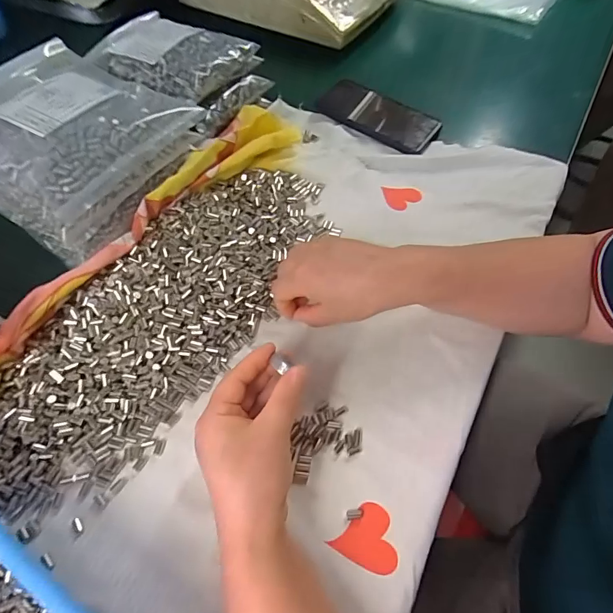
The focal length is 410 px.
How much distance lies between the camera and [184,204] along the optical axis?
45.9 cm

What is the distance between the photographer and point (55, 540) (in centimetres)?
29.5

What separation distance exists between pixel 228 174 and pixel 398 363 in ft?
0.984

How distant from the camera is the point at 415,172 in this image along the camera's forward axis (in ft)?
1.649

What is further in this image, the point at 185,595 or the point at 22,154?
the point at 22,154

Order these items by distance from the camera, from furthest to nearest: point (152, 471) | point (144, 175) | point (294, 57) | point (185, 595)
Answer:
1. point (294, 57)
2. point (144, 175)
3. point (152, 471)
4. point (185, 595)

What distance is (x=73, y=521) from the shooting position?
301 millimetres

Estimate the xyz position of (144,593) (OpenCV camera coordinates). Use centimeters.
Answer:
(-10.9, 19.4, 27.7)

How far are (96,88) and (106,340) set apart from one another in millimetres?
259

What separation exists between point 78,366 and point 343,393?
0.227m

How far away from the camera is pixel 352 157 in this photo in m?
0.514

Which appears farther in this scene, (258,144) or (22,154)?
(258,144)

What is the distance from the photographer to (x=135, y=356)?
0.361 meters

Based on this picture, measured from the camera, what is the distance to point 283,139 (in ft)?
1.672

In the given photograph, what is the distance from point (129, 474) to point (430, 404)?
9.86 inches

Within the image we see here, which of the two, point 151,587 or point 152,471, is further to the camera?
point 152,471

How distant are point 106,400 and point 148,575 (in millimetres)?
137

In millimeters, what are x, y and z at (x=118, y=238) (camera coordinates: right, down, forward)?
(-194, -70, 423)

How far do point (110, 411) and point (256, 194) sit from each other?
10.77 inches

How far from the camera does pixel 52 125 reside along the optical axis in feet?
1.236

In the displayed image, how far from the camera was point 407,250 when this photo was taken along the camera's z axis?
0.337m

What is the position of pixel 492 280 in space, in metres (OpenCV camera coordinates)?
(0.150, -0.021, 0.331)

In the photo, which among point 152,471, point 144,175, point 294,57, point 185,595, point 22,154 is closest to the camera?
point 185,595
